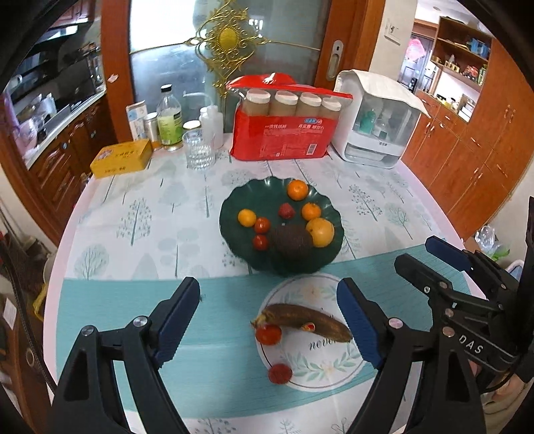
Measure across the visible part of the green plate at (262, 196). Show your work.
Physical size ≈ 23.9 cm
Edge pixels: (220, 213), (342, 239)
Size in pixels = sqrt((342 - 220)^2 + (239 - 213)^2) = 125 px
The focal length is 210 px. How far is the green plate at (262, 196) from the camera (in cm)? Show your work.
Distance from the camera = focal length * physical size / size in pixels = 210 * 23.9 / 125 = 40.2 cm
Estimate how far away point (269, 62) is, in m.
0.491
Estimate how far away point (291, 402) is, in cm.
21.3
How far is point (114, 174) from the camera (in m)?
0.454
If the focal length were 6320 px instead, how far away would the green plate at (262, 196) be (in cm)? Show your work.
Distance from the camera = focal length * physical size / size in pixels = 6320 * 23.9 / 125 = 1208.4 cm
